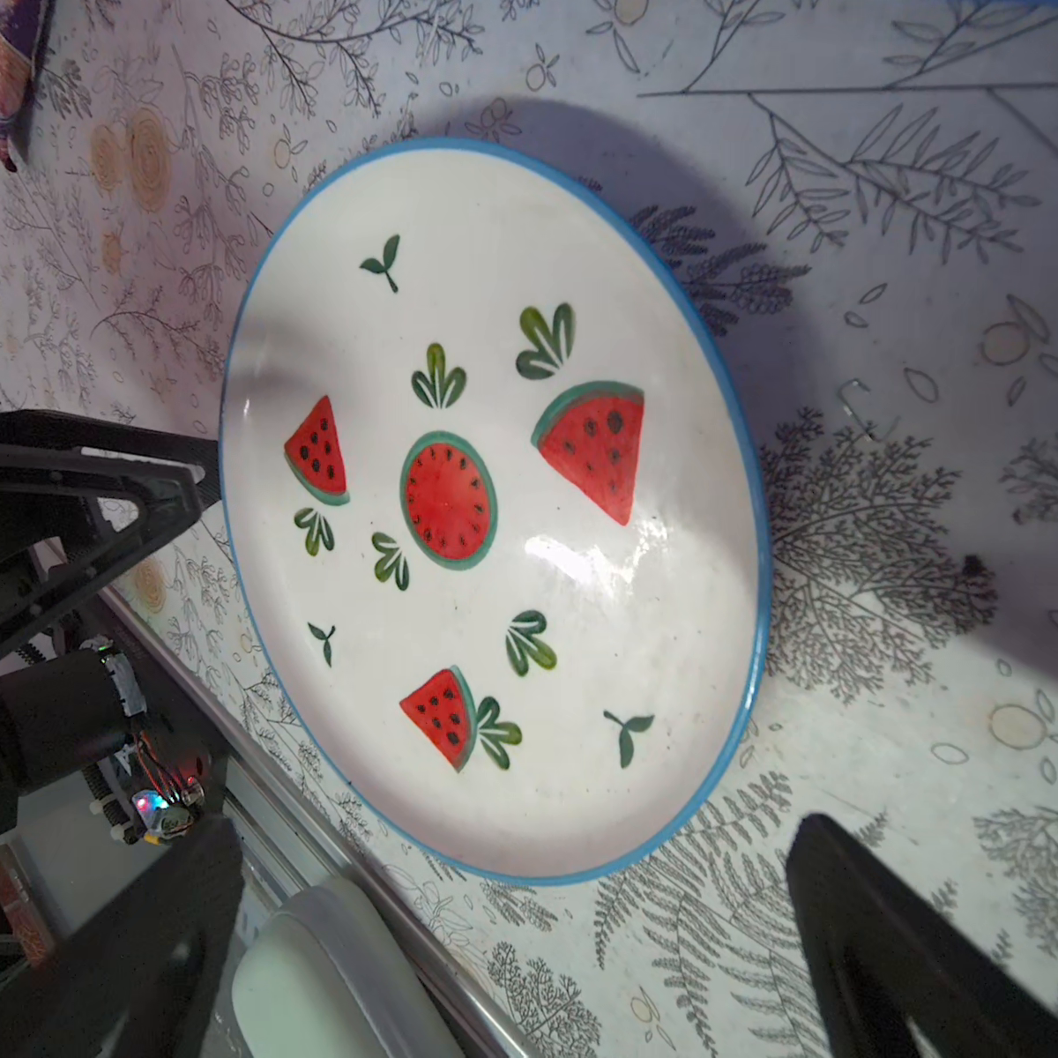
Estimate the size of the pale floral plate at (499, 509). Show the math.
True size: about 19.2 cm
Opposite edges: (368, 156), (621, 866)
Apparent size = sqrt((621 - 368)^2 + (866 - 156)^2) = 754 px
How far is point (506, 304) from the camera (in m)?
0.16
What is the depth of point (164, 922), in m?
0.07
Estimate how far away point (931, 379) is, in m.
0.12
